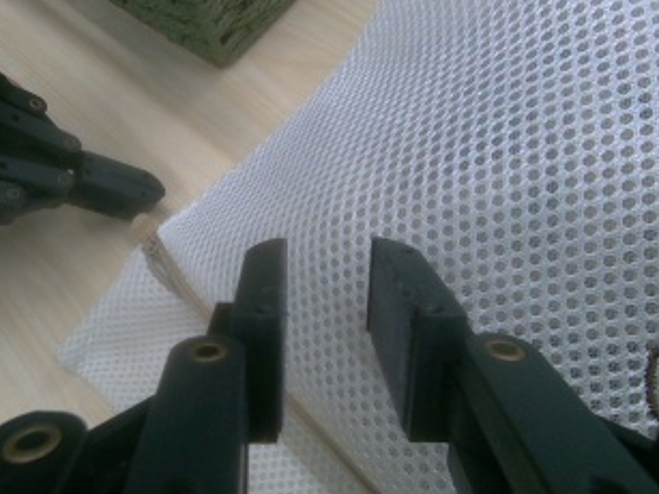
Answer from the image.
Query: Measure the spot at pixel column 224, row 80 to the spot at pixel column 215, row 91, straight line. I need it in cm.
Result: 0.8
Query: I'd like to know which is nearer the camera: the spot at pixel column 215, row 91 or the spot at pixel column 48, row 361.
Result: spot at pixel column 48, row 361
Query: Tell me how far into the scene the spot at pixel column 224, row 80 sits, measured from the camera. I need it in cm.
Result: 26.1
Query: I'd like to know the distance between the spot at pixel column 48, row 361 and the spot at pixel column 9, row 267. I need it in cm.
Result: 5.7
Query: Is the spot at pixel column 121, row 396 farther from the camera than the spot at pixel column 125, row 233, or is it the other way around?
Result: spot at pixel column 125, row 233
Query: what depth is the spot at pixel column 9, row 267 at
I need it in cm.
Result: 22.8
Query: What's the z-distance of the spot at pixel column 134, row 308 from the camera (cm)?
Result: 20.0
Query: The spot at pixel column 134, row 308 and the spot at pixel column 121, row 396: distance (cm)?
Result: 4.1
